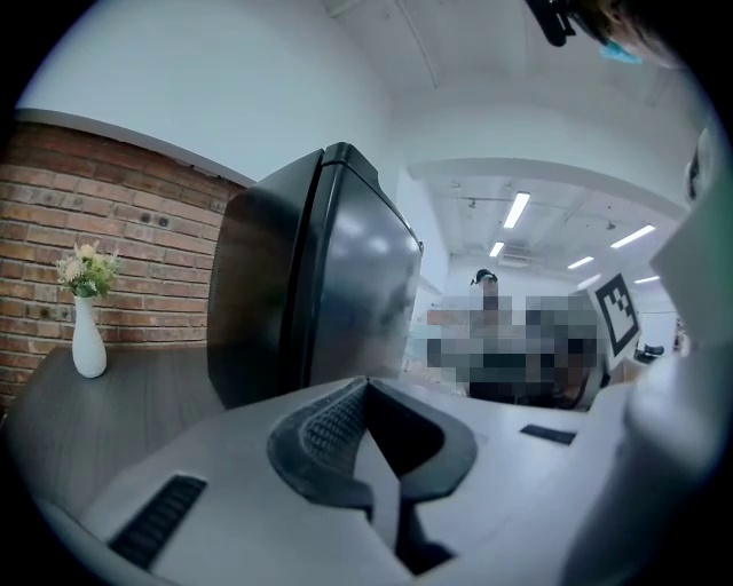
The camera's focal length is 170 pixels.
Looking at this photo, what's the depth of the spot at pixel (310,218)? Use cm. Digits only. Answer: 16.5
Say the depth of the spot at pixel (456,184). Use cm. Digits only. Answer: 251.4
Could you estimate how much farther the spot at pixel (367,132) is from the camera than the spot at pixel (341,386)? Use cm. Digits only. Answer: 96.6
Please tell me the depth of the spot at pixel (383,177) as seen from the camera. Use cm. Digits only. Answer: 119.6
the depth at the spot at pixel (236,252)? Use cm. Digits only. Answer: 25.3
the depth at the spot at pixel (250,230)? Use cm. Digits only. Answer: 23.2
